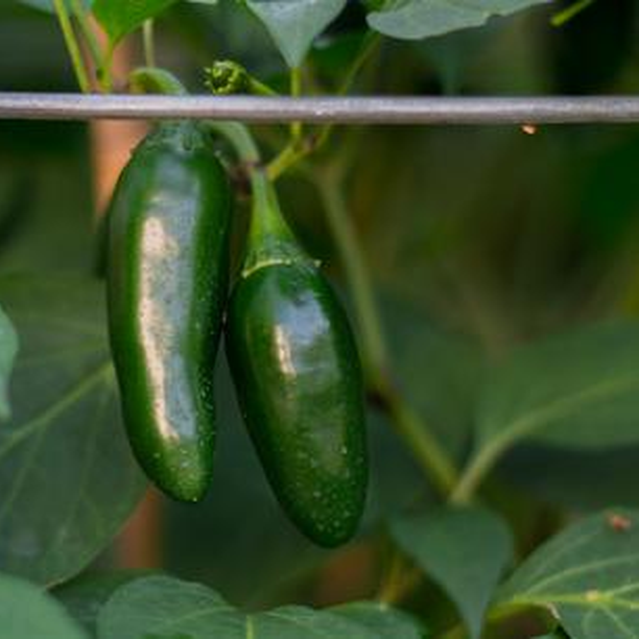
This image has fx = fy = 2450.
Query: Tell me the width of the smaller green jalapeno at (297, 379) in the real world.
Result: approx. 0.024 metres
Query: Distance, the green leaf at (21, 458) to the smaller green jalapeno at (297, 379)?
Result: approx. 0.086 metres
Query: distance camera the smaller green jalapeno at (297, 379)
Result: approx. 0.483 metres
